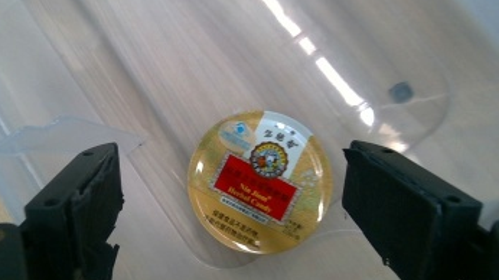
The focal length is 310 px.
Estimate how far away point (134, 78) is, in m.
0.188
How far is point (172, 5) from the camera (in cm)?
19.0
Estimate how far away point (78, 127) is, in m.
0.189
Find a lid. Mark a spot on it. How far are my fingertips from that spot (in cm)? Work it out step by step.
Where the fingertips would meet: pixel (230, 155), depth ≈ 11.2 cm
Lid: pixel (260, 175), depth ≈ 15.0 cm
Ahead = object depth − fingertip depth = 15.0 − 11.2 = 3.8 cm
Right of the fingertips ≈ 1.7 cm
Down from the fingertips ≈ 1.2 cm
Total distance = √(ahead² + right² + down²) = √(3.8² + 1.7² + 1.2²) = 4.3 cm
